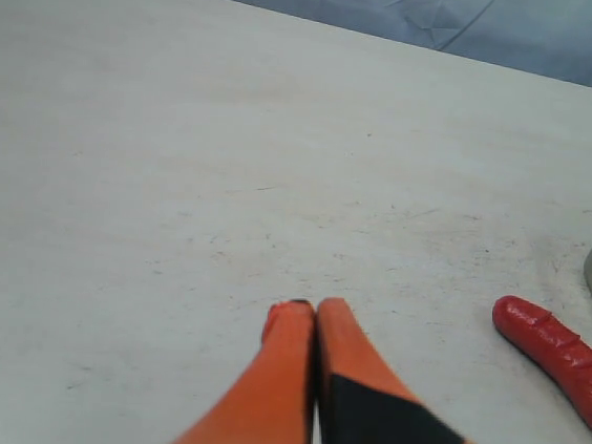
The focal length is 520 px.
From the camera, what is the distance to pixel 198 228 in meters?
0.338

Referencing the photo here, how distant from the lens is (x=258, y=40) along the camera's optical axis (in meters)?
0.559

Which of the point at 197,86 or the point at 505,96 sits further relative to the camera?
the point at 505,96

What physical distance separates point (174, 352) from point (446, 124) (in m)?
0.357

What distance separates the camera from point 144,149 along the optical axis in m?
0.384

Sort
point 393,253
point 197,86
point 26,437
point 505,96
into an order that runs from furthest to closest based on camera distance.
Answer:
point 505,96 → point 197,86 → point 393,253 → point 26,437

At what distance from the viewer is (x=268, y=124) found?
44.4 centimetres

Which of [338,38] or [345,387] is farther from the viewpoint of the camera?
[338,38]

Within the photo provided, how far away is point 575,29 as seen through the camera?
2.192 feet

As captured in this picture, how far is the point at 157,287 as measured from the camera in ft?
0.981

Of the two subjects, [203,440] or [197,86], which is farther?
[197,86]

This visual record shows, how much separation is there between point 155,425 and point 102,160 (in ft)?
0.649

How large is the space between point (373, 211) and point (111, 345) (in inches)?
8.07

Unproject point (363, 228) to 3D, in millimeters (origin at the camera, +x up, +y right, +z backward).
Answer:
(-5, 49, -371)

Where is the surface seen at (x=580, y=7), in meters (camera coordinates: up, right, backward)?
(0.274, 0.365, -0.649)

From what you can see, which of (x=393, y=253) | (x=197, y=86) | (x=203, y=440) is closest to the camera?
(x=203, y=440)

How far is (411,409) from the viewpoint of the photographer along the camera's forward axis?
0.074m

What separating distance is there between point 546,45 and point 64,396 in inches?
27.64

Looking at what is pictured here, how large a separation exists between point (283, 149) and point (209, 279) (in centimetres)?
15.2

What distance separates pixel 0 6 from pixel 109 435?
0.443m

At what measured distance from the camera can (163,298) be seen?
0.966 ft

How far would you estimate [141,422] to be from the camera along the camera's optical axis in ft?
0.803

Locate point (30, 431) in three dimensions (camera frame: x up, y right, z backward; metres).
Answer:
(-0.091, -0.115, -0.233)
